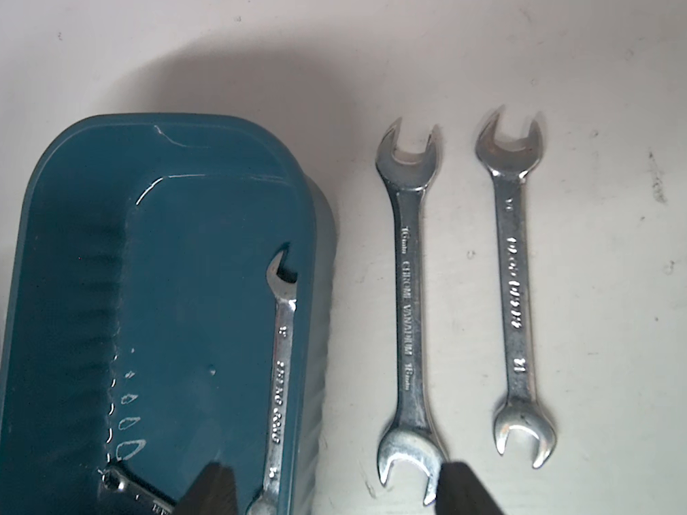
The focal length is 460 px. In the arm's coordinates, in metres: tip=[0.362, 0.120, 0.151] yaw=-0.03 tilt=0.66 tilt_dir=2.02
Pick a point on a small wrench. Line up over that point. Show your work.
Small wrench: pixel (408, 441)
Going straight down, the gripper lands at: (426, 367)
Offset right in the image ≈ -0.009 m
Offset up in the image ≈ -0.034 m
Image right, in the arm's axes = (cos(yaw), sin(yaw)) = (cos(-0.03), sin(-0.03)) = (1.000, -0.030)
Image up, in the arm's axes = (-sin(yaw), cos(yaw)) = (0.030, 1.000)
Move = offset right × image right + offset up × image up = -0.009 × (1.000, -0.030) + (-0.034) × (0.030, 1.000) = (-0.010, -0.034) m
New position = tip + move = (0.362, 0.120) + (-0.010, -0.034) = (0.352, 0.086) m
Length of the move = √((-0.010)² + (-0.034)²) = 0.035 m
Lined up before the move (within 0.02 m)? 0.035 ≥ 0.02, so no
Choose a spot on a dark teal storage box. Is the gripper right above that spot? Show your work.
Dark teal storage box: pixel (163, 206)
Going straight down, the gripper lands at: (426, 367)
Offset right in the image ≈ -0.159 m
Offset up in the image ≈ 0.080 m
Image right, in the arm's axes = (cos(yaw), sin(yaw)) = (cos(-0.03), sin(-0.03)) = (1.000, -0.030)
Image up, in the arm's axes = (-sin(yaw), cos(yaw)) = (0.030, 1.000)
Move = offset right × image right + offset up × image up = -0.159 × (1.000, -0.030) + 0.080 × (0.030, 1.000) = (-0.157, 0.085) m
New position = tip + move = (0.362, 0.120) + (-0.157, 0.085) = (0.205, 0.205) m
Length of the move = √((-0.157)² + 0.085²) = 0.179 m
Lined up (within 0.02 m)? 0.179 ≥ 0.02, so no
